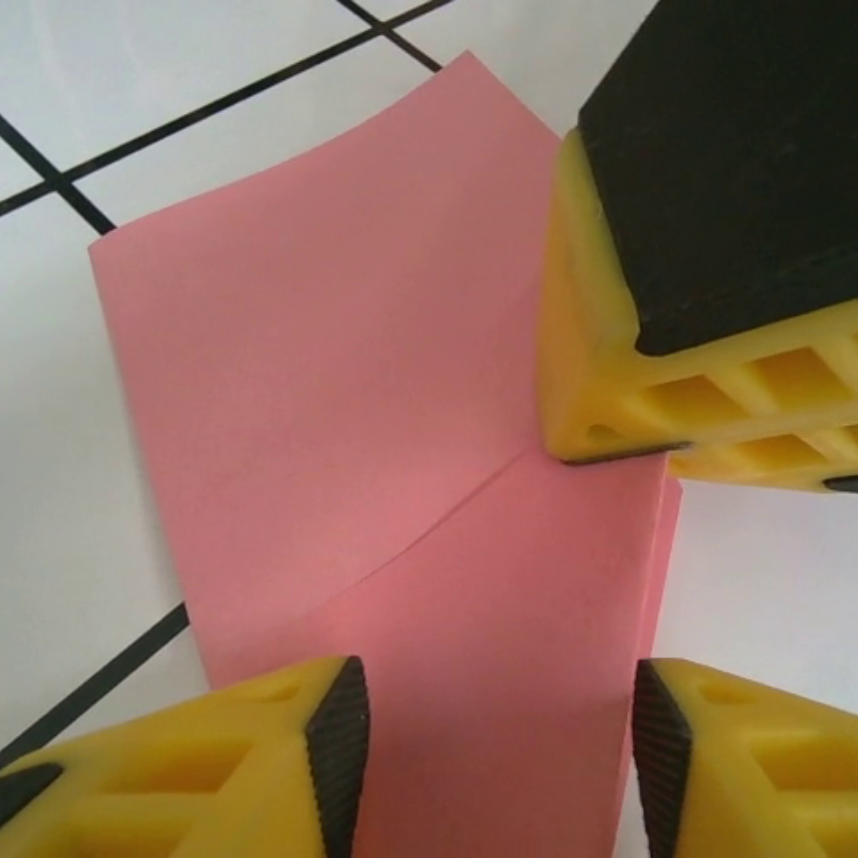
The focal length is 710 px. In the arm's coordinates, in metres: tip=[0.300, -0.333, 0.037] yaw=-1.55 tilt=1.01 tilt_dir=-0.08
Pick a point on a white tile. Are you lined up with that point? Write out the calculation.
White tile: at (47, 572)
Where the gripper would land if it went straight down: (478, 717)
Error right in the image ≈ -0.074 m
Error up in the image ≈ 0.022 m
Image right, in the arm's axes = (cos(yaw), sin(yaw)) = (cos(-1.55), sin(-1.55)) = (0.021, -1.000)
Image up, in the arm's axes = (-sin(yaw), cos(yaw)) = (1.000, 0.021)
Move = error right × image right + error up × image up = -0.074 × (0.021, -1.000) + 0.022 × (1.000, 0.021) = (0.020, 0.074) m
Goal = tip + move = (0.300, -0.333) + (0.020, 0.074) = (0.320, -0.259) m
Length of the move = √(0.020² + 0.074²) = 0.077 m
Lined up (within 0.02 m)? 0.077 ≥ 0.02, so no
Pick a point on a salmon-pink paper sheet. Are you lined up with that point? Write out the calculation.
Salmon-pink paper sheet: at (320, 320)
Where the gripper would land if it went straight down: (478, 717)
Error right in the image ≈ -0.034 m
Error up in the image ≈ 0.079 m
Image right, in the arm's axes = (cos(yaw), sin(yaw)) = (cos(-1.55), sin(-1.55)) = (0.021, -1.000)
Image up, in the arm's axes = (-sin(yaw), cos(yaw)) = (1.000, 0.021)
Move = error right × image right + error up × image up = -0.034 × (0.021, -1.000) + 0.079 × (1.000, 0.021) = (0.078, 0.036) m
Goal = tip + move = (0.300, -0.333) + (0.078, 0.036) = (0.378, -0.297) m
Length of the move = √(0.078² + 0.036²) = 0.086 m
Lined up (within 0.02 m)? 0.086 ≥ 0.02, so no
